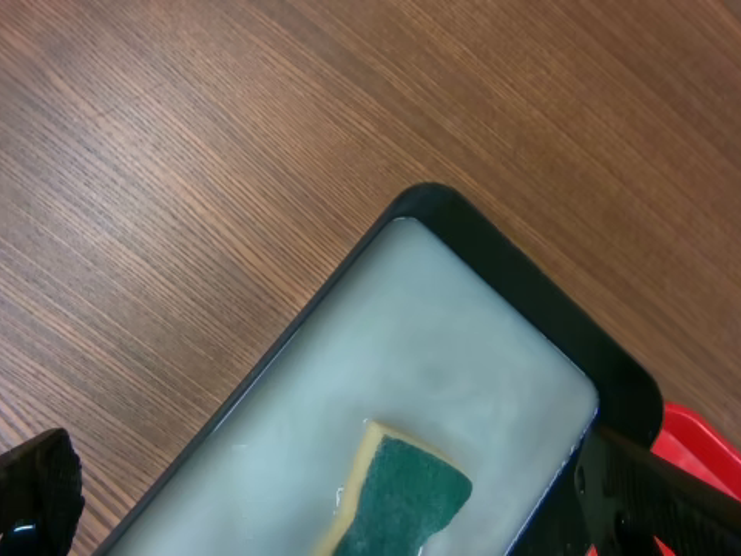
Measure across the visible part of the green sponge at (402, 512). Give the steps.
Actual size ≈ 5.1 cm
Edges: (345, 488), (441, 529)
Size in the image = √((441 - 345)² + (529 - 488)²) = 104 px
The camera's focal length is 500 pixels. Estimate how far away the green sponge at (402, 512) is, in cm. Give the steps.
Depth = focal length × actual size / size in the image = 500 × 5.1 / 104 = 24.5 cm
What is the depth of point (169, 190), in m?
0.269
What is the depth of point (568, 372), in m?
0.298
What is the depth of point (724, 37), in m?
0.364
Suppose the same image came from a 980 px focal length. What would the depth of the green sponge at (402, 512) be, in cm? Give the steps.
Depth = focal length × actual size / size in the image = 980 × 5.1 / 104 = 48.1 cm
